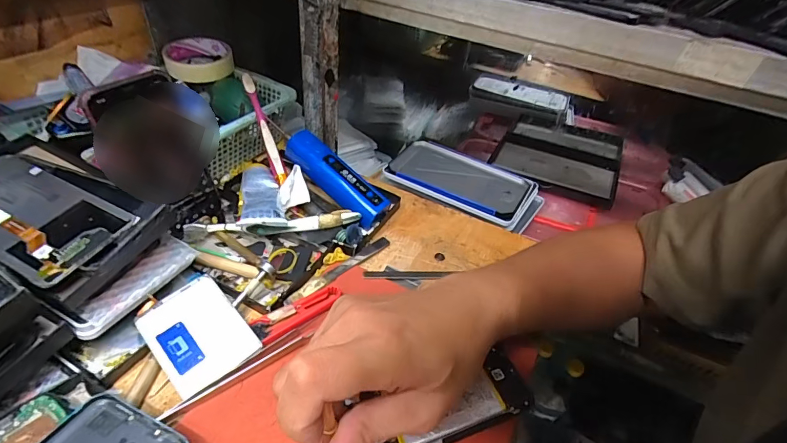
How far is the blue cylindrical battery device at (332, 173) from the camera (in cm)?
45.0
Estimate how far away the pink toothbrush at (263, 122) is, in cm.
46.9
